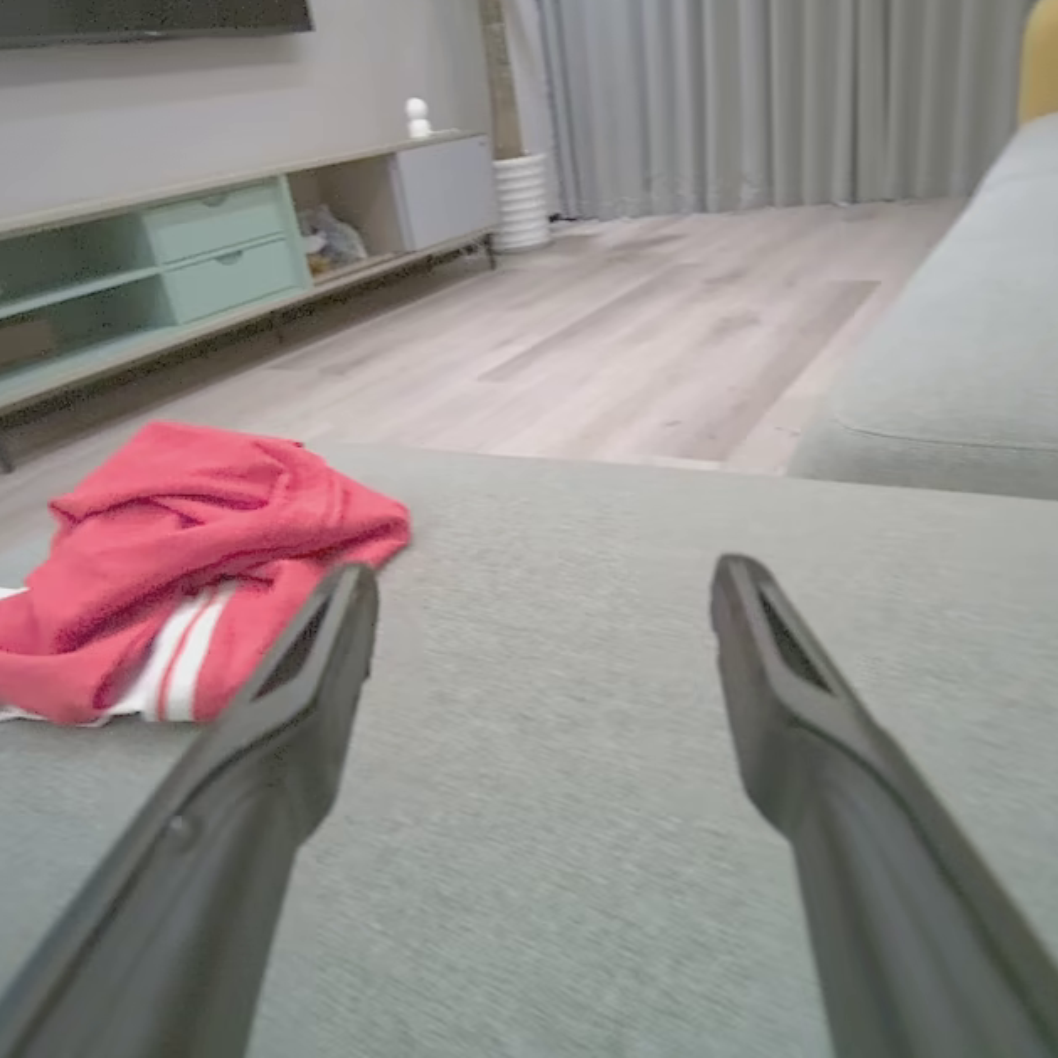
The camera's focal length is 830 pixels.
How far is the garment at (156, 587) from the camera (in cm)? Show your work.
Real size ~ 17.0 cm
Opposite edges: (20, 709), (308, 453)
Size in pixels = sqrt((308 - 20)**2 + (709 - 453)**2) = 385 px
Distance from the camera = focal length * real size / size in pixels = 830 * 17.0 / 385 = 36.6 cm
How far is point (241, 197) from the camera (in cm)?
219.8
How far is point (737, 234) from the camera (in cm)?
305.3
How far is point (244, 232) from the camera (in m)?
2.234
